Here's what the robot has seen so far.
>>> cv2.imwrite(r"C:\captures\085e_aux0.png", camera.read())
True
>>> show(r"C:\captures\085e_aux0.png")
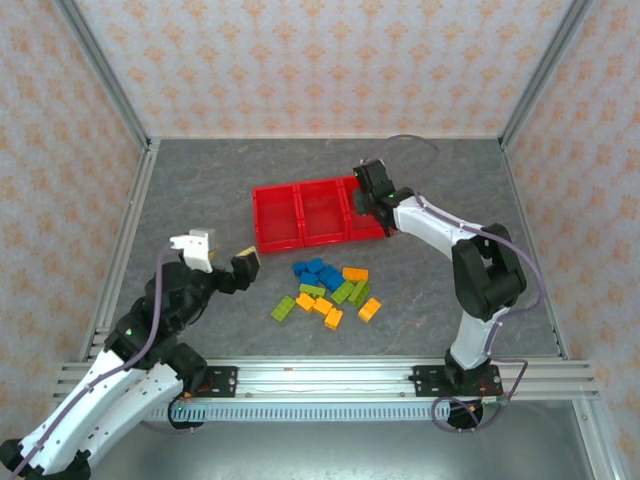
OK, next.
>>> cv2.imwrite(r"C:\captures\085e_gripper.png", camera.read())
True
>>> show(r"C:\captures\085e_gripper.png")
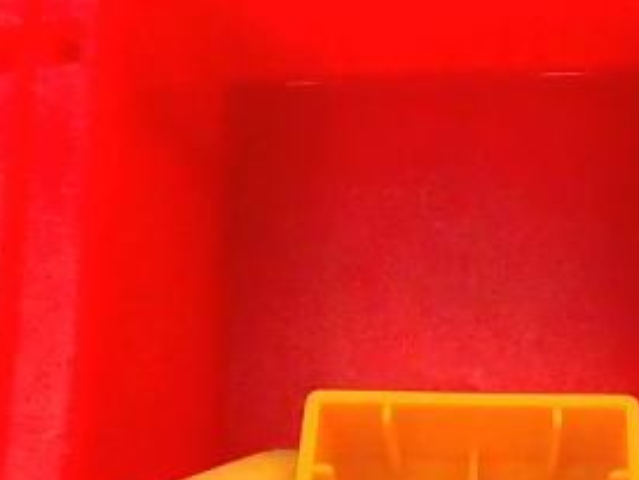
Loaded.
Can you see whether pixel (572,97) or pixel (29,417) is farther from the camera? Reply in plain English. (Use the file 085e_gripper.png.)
Pixel (572,97), by depth.
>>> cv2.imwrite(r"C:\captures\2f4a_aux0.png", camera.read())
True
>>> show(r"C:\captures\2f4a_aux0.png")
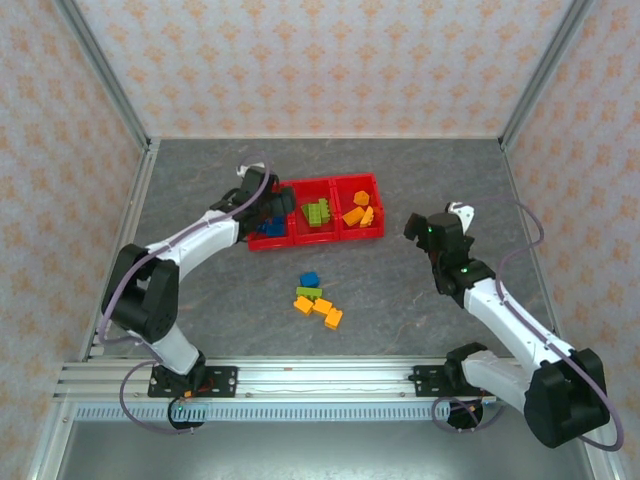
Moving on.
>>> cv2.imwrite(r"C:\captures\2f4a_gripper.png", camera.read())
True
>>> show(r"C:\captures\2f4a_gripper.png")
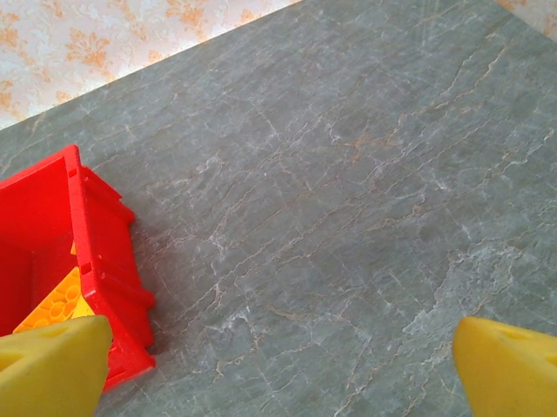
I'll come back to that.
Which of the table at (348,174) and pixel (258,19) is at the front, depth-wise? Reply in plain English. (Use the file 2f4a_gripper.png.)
I'd say the table at (348,174).
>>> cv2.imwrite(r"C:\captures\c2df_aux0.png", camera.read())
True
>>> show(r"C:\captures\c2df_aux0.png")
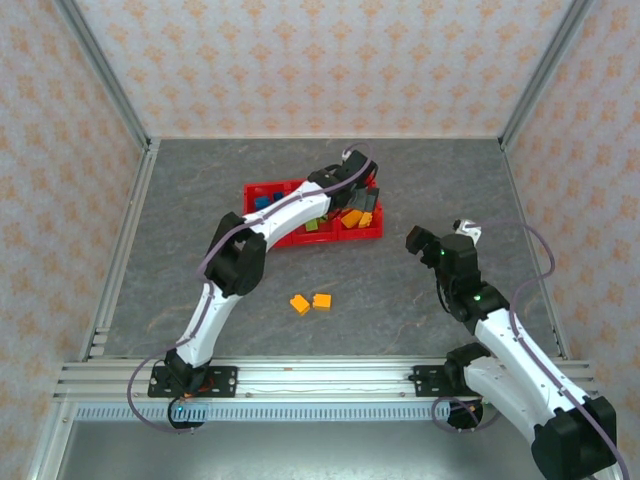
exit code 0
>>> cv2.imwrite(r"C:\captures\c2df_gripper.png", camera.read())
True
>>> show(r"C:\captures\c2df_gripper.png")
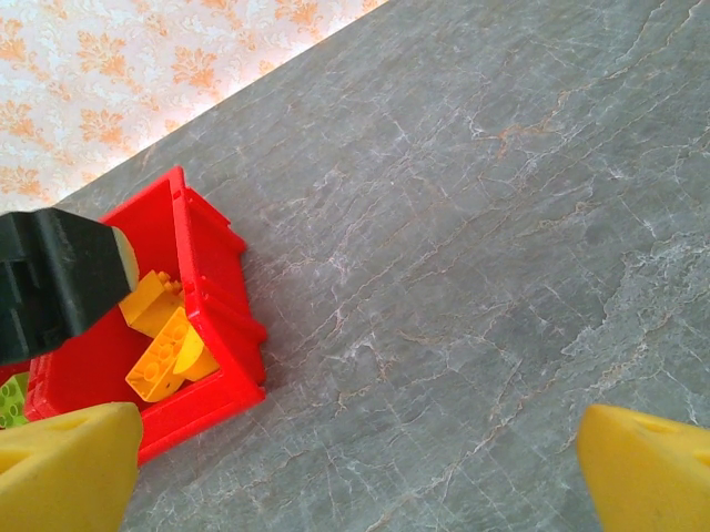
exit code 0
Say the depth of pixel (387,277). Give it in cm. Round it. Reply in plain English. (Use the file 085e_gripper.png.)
Around 20 cm.
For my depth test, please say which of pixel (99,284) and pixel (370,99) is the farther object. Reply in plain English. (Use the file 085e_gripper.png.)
Pixel (370,99) is further.
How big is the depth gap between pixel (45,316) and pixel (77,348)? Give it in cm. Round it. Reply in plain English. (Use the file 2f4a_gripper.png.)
Depth difference is 18 cm.
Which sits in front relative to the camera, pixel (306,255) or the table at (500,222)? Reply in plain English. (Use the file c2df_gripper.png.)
The table at (500,222) is closer.
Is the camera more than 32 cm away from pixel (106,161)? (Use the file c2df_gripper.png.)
Yes
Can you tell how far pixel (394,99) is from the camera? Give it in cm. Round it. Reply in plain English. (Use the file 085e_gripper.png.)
The depth is 20 cm.
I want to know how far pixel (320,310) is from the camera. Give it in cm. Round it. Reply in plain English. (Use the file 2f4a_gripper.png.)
It's 24 cm away.
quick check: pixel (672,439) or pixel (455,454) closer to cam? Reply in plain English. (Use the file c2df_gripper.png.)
It's pixel (672,439).
